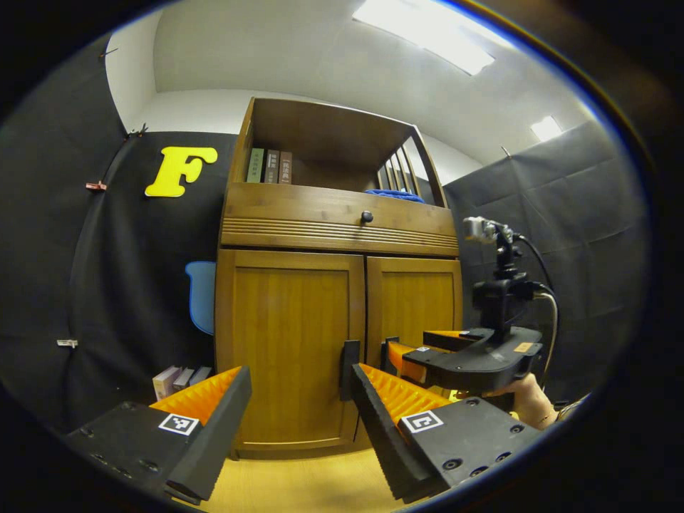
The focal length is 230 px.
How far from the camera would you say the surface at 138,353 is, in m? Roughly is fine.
0.57 metres.

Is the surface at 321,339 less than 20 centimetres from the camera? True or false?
false

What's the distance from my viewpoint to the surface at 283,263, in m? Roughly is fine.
Its depth is about 0.42 metres.

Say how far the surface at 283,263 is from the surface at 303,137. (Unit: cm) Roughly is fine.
That's roughly 67 centimetres.

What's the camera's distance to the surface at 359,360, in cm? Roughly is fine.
About 38 centimetres from the camera.

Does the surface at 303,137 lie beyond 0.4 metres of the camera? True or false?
true

